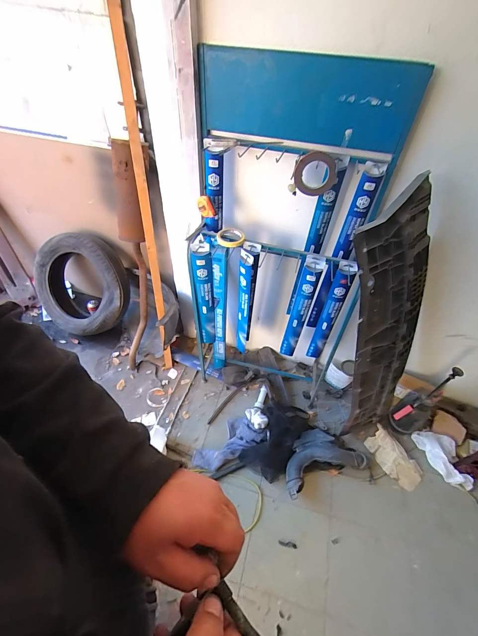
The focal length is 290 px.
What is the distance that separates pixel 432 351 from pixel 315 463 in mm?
749

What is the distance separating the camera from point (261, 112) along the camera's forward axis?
0.867 m

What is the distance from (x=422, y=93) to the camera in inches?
28.72

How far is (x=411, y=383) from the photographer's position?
1.431 m

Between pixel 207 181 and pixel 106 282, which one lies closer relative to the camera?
pixel 207 181

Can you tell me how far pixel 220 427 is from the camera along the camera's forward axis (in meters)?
1.432

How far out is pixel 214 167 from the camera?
95.2 cm

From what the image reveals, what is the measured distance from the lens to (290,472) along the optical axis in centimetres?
127.5

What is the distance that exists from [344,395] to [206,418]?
73.9cm

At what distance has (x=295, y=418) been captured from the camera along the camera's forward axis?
142.1 cm

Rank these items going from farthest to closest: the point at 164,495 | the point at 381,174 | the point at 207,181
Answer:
1. the point at 207,181
2. the point at 381,174
3. the point at 164,495

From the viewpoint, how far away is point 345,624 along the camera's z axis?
1.000m

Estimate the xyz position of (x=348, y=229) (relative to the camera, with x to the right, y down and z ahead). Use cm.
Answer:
(37.8, -30.6, 100.8)

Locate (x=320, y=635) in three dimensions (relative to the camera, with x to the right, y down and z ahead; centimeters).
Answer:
(27.4, 107.4, 98.5)

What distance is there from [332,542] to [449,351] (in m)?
0.955

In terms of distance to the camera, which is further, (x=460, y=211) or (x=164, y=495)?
(x=460, y=211)

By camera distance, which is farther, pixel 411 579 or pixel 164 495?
pixel 411 579

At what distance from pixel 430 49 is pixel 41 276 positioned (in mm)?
1895

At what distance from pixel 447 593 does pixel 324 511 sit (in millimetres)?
468

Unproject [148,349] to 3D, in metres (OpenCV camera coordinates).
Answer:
(-0.512, 0.178, 1.647)

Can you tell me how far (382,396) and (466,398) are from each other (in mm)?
540

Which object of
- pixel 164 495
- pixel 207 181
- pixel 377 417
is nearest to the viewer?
pixel 164 495

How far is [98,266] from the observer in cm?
156.2
